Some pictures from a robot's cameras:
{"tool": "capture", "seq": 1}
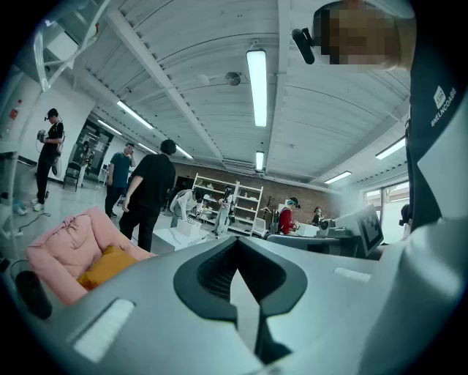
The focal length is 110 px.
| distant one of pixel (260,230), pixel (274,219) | Pixel (260,230) |
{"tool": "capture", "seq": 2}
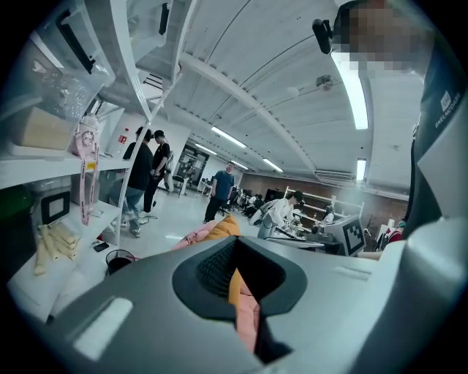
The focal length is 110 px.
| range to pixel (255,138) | 3.43 metres |
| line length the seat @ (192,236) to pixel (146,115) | 0.96 metres |
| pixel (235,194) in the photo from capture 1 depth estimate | 4.67 metres |
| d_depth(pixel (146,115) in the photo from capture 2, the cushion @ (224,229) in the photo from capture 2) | 0.19 metres |
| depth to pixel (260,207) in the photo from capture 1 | 4.51 metres |
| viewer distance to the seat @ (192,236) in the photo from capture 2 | 0.44 metres |
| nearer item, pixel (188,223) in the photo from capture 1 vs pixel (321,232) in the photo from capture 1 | Pixel (321,232) in the photo from capture 1 |
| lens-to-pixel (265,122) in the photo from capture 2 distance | 2.18 metres |
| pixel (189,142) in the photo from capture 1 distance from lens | 3.98 metres |
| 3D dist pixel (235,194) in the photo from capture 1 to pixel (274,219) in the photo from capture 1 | 2.92 metres |
